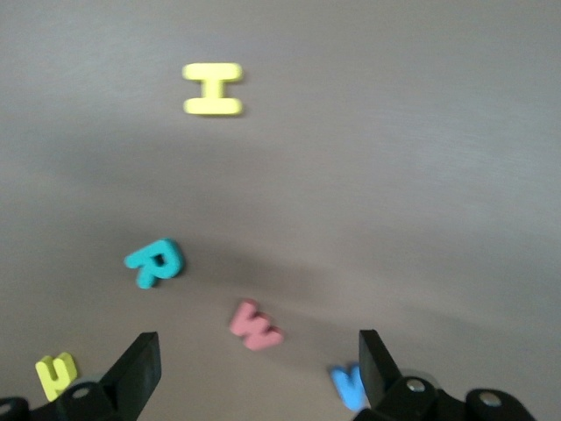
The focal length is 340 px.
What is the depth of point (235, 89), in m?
0.21
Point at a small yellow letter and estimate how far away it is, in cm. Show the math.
Location: (213, 74)
Opposite edges: (212, 63), (212, 114)
Span in pixels = 114 − 63 = 51 px
Actual span ≈ 3.0 cm
Depth = focal length × actual span ÷ span in pixels = 340 × 3.0 ÷ 51 = 20.0 cm
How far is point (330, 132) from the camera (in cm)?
21.3
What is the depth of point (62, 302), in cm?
24.6
